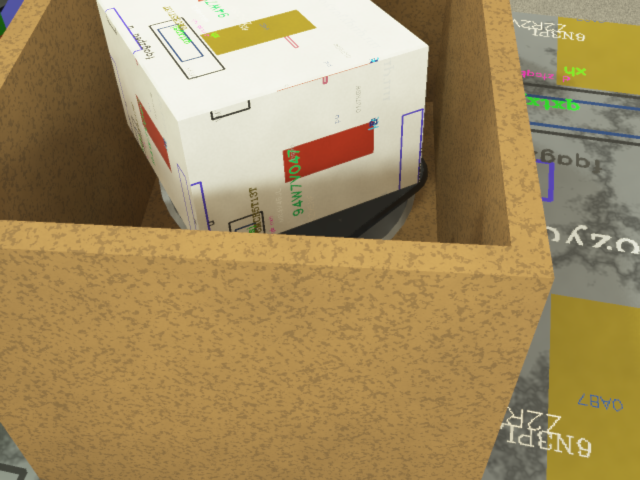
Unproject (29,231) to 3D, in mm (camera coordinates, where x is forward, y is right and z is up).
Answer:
(227, -88, 3)

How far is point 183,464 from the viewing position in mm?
328

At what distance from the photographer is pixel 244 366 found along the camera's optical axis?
26.3cm

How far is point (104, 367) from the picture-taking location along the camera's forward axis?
0.271m

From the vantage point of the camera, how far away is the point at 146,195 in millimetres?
463

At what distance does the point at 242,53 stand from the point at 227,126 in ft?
0.110

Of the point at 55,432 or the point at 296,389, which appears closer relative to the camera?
the point at 296,389

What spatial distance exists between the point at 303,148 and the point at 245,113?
0.095 ft

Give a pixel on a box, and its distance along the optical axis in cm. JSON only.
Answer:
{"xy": [269, 105], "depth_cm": 24.7}

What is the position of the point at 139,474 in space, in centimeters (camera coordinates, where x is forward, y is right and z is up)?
(34.0, -8.1, -10.6)

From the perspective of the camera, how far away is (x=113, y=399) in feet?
0.946

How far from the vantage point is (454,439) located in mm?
292

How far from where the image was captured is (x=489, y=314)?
229mm

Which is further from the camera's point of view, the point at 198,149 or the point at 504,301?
the point at 198,149

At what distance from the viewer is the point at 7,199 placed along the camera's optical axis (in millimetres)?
283

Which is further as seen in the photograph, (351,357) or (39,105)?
(39,105)

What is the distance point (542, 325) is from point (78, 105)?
0.263 meters

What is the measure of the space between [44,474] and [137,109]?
17.6cm
